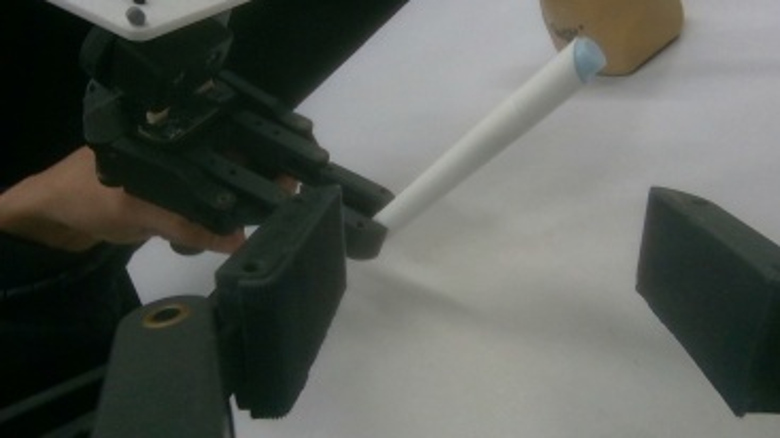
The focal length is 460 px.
### Would you mind estimating how wide the frosted pen located at [581, 60] is?
I'd put it at 12 mm.

### What's the distance to the frosted pen located at [581, 60] from the camera position?
It's 132 mm away.

